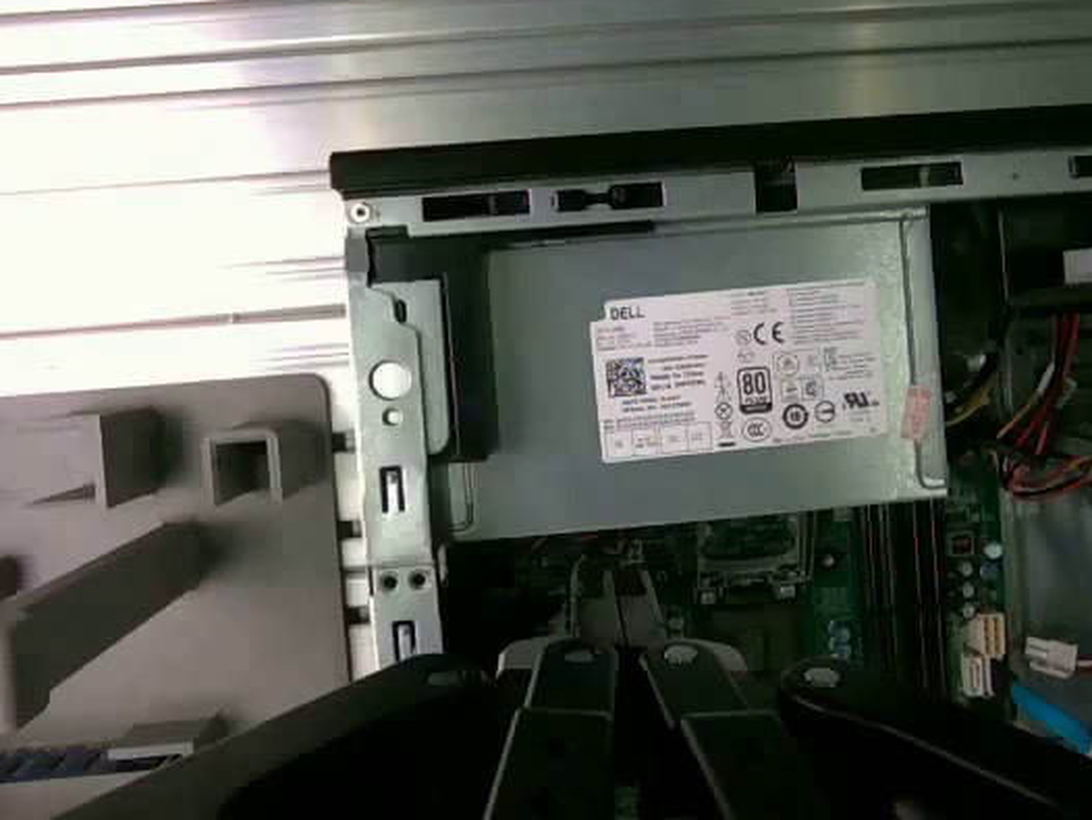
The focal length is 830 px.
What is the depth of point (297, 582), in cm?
36.8
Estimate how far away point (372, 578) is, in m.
0.20
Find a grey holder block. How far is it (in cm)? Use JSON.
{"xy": [246, 457], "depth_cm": 35.0}
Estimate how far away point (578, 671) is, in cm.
11.1
